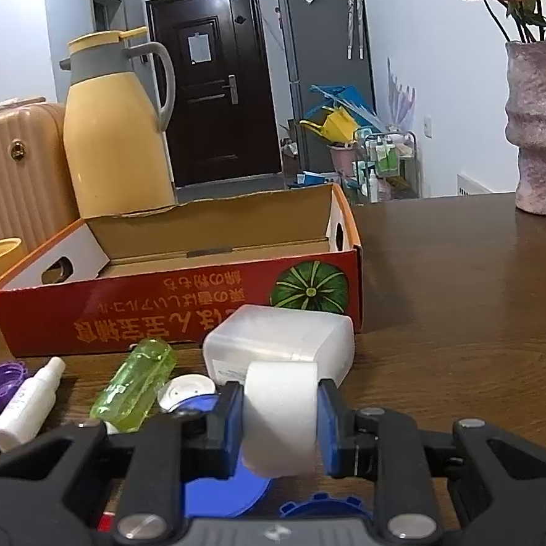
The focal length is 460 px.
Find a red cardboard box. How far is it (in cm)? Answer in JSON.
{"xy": [111, 281], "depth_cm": 34.0}
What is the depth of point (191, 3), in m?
4.02
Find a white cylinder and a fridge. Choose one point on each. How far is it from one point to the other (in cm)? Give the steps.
White cylinder: at (279, 391), depth ≈ 13.3 cm
Fridge: at (314, 28), depth ≈ 271.3 cm
Difference in the image plane ≈ 173.8 cm
Depth difference = 271.3 − 13.3 = 258.0 cm
Total distance = √(difference in the image plane² + depth difference²) = √(173.8² + 258.0²) = 311.1 cm
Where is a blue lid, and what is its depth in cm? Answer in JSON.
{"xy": [231, 496], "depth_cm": 19.5}
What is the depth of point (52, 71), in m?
2.38
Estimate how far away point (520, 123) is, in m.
0.53
